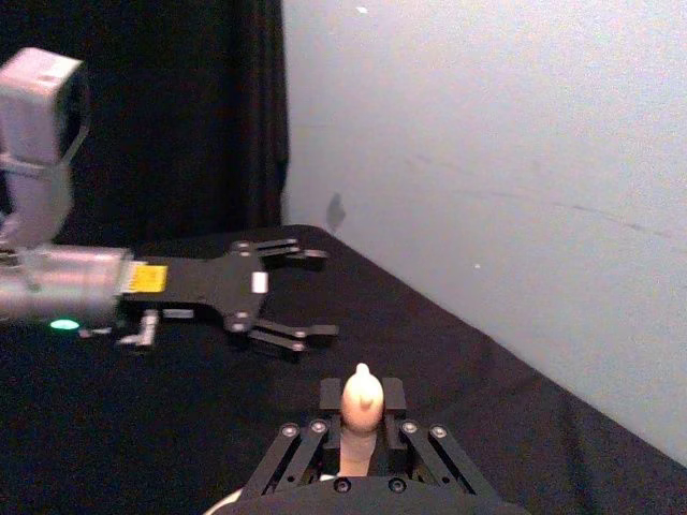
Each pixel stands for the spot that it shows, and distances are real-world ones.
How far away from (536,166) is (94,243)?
77.8 centimetres

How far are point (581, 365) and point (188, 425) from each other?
0.369 metres

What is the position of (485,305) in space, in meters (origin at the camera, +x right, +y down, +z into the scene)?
(0.171, 0.056, 0.501)

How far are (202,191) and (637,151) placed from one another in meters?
0.759

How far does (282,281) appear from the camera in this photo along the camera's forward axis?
0.611 metres

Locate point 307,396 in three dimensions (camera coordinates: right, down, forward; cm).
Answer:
(-3.2, 13.0, 39.6)

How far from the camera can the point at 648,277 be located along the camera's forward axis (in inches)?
13.67

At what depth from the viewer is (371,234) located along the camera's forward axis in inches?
26.81

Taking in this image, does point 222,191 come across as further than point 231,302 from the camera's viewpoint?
Yes

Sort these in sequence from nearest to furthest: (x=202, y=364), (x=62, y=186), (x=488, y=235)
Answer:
1. (x=62, y=186)
2. (x=202, y=364)
3. (x=488, y=235)

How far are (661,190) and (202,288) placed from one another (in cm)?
35.9

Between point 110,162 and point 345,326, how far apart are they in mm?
571

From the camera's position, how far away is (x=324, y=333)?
0.291 meters

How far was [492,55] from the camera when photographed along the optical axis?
0.438 meters

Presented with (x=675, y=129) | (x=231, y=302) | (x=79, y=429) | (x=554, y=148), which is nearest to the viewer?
(x=231, y=302)

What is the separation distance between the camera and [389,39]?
56.9cm

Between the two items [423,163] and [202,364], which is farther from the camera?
[423,163]

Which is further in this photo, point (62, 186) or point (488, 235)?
point (488, 235)

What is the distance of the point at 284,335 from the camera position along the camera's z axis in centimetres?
28.7

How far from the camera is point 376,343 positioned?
1.569 ft

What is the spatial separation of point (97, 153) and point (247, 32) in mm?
360

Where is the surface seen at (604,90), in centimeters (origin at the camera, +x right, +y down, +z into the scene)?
(22.2, -14.1, 35.3)

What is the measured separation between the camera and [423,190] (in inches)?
22.14
